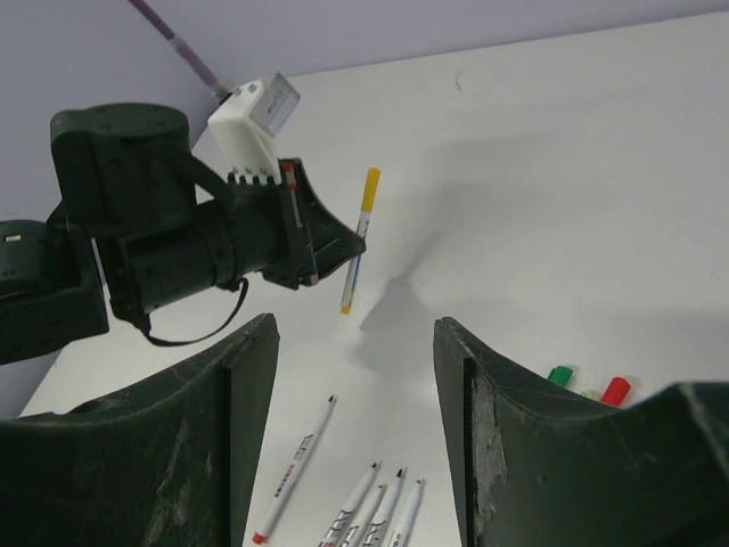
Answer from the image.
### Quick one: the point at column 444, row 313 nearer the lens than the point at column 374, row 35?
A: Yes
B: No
A: Yes

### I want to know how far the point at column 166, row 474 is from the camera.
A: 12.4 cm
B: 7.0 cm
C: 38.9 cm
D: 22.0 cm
B: 7.0 cm

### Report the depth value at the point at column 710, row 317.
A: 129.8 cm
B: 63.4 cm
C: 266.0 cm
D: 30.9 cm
D: 30.9 cm

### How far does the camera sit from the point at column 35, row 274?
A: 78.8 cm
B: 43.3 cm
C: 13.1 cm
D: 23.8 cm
D: 23.8 cm

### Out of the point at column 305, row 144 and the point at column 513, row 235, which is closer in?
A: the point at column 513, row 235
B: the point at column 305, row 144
A: the point at column 513, row 235

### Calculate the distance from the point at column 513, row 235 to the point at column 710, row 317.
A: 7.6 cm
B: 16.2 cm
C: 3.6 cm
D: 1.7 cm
B: 16.2 cm

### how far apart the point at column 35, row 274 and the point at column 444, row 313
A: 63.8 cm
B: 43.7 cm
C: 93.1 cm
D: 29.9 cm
D: 29.9 cm

